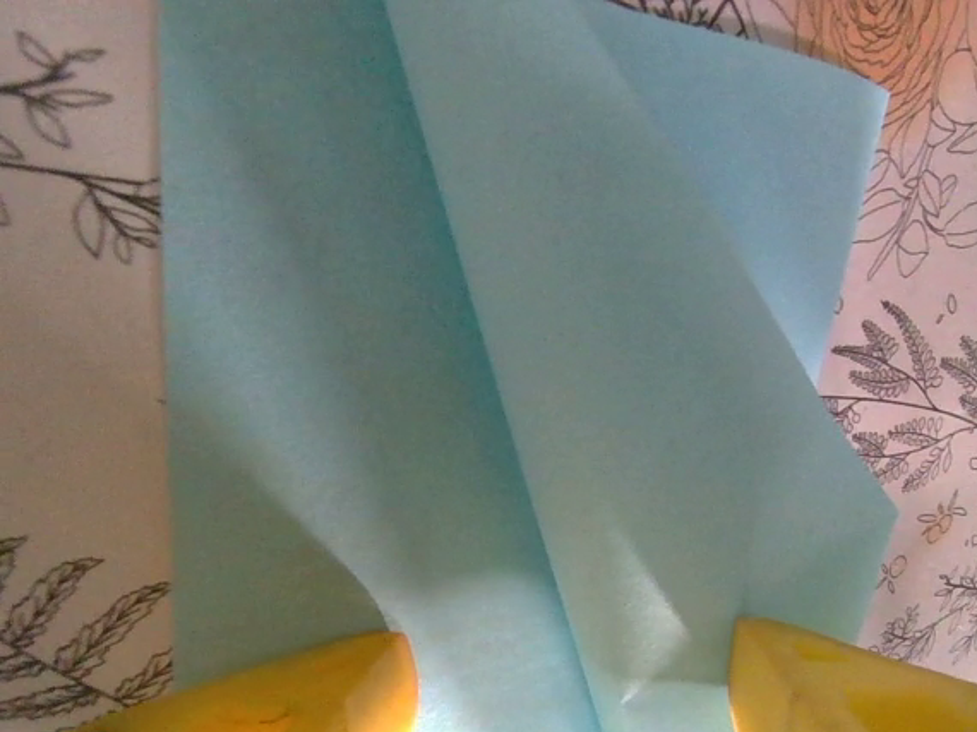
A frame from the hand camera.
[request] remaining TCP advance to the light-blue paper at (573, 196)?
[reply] That'd be 1.4 cm.
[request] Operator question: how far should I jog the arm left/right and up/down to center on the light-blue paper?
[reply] Slide 0.0 cm right and 6.0 cm up.
